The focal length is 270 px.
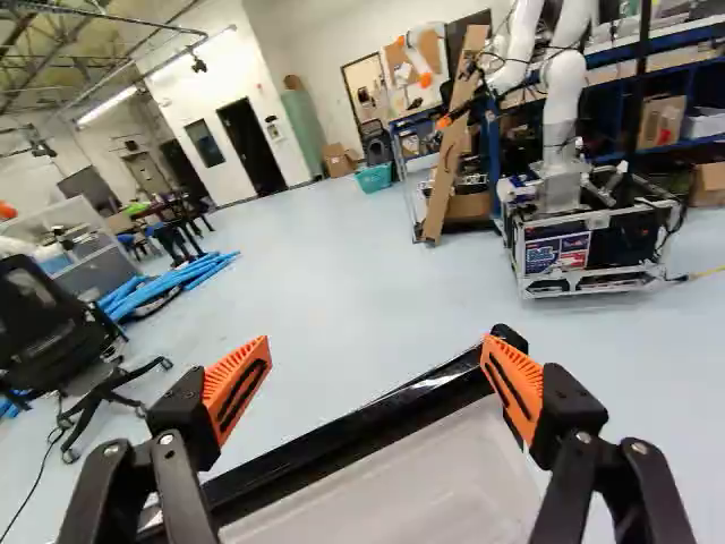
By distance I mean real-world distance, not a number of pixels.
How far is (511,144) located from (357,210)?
2.05 meters

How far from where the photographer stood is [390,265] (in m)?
2.11

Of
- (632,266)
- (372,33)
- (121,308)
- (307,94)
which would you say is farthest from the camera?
(307,94)

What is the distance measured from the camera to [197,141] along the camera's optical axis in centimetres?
648.8

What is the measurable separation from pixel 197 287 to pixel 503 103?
3.17m

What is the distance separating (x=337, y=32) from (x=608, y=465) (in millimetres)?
7203

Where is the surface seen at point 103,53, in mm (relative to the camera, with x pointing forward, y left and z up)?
(5273, 5583, 4722)

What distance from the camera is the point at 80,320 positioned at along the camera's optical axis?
143.3 cm

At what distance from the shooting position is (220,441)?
12.5 cm

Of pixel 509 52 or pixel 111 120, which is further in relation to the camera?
pixel 111 120

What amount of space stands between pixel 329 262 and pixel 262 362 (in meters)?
2.36

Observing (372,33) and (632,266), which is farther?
(372,33)

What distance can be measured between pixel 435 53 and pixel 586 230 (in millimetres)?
4076

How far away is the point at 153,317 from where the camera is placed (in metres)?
2.55

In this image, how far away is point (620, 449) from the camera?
0.10 meters

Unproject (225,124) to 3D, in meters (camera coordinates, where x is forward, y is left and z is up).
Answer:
(6.196, 3.420, 3.662)

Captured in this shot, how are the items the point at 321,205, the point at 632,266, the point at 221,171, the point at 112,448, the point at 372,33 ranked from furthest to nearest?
1. the point at 221,171
2. the point at 372,33
3. the point at 321,205
4. the point at 632,266
5. the point at 112,448

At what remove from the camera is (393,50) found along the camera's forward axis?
4556 millimetres

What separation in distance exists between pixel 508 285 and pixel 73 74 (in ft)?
29.89

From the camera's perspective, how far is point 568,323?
1205 millimetres

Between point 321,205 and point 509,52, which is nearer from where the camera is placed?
point 509,52

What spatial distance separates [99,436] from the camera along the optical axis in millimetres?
1418

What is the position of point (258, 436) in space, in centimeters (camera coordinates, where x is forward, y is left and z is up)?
(115.3, 49.4, -66.2)
